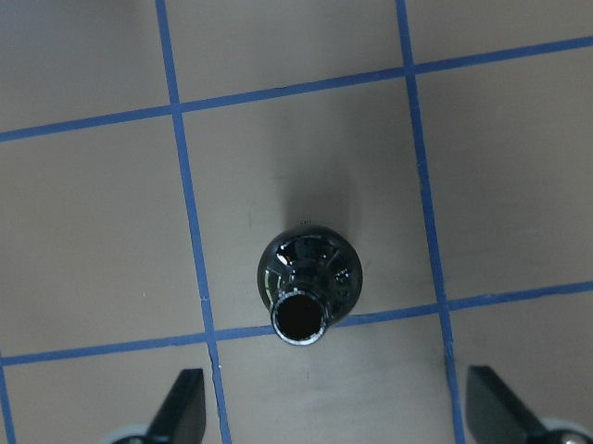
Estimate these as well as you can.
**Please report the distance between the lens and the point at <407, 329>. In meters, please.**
0.439 meters

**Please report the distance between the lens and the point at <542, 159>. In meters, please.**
0.425 meters

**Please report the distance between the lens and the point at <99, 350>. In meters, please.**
0.457 meters

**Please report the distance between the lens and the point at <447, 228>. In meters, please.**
0.432 meters

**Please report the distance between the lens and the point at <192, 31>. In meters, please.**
0.435 meters

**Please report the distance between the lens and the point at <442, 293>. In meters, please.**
0.436 meters

